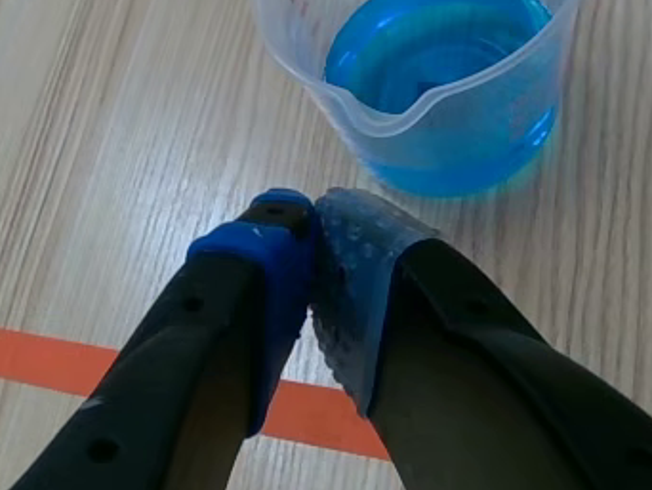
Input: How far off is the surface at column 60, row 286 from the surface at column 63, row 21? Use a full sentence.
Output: From the surface at column 63, row 21 to the surface at column 60, row 286 it is 143 millimeters.
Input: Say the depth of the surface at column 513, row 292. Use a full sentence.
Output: Relative to the camera, the surface at column 513, row 292 sits at a depth of 252 millimeters.
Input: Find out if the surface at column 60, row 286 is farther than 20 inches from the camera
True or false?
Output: False.
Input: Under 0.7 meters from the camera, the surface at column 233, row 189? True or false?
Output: True.
